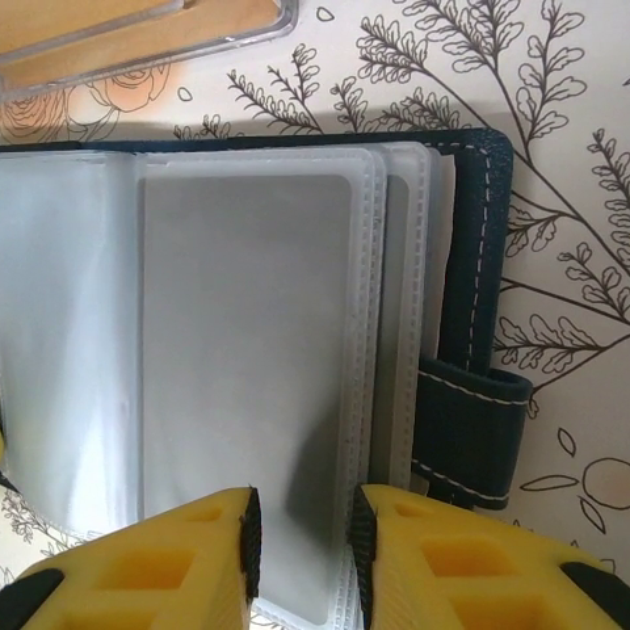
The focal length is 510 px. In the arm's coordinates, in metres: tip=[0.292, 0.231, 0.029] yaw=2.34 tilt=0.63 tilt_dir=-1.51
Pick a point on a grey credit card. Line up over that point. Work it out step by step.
Grey credit card: pixel (246, 328)
Spot straight below the gripper: (321, 499)
Gap right in the picture ≈ -0.016 m
Gap up in the picture ≈ 0.032 m
Picture right, in the arm's axes = (cos(yaw), sin(yaw)) = (cos(2.34), sin(2.34)) = (-0.696, 0.718)
Picture up, in the arm's axes = (-sin(yaw), cos(yaw)) = (-0.718, -0.696)
Move = gap right × picture right + gap up × picture up = -0.016 × (-0.696, 0.718) + 0.032 × (-0.718, -0.696) = (-0.012, -0.034) m
Goal = tip + move = (0.292, 0.231) + (-0.012, -0.034) = (0.280, 0.197) m
Distance to move = √((-0.012)² + (-0.034)²) = 0.036 m
Lined up to begin with (within 0.02 m)? 0.036 ≥ 0.02, so no
